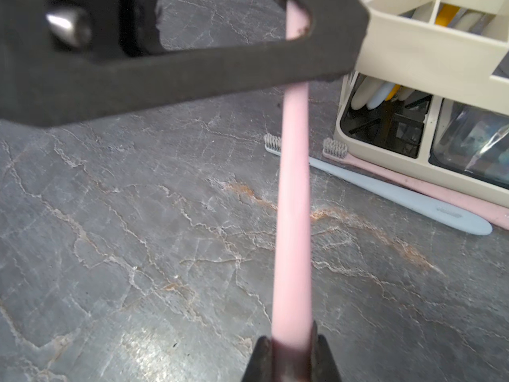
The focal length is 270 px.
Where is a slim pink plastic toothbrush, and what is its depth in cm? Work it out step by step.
Position in the image: (291, 309)
Endpoints: (274, 265), (311, 265)
Apparent span = 311 - 274 = 37 px
Actual span ≈ 1.1 cm
Depth = focal length × actual span / apparent span = 270 × 1.1 / 37 = 8.0 cm
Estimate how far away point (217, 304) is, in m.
0.194
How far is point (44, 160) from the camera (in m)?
0.247
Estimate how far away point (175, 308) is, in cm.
19.4
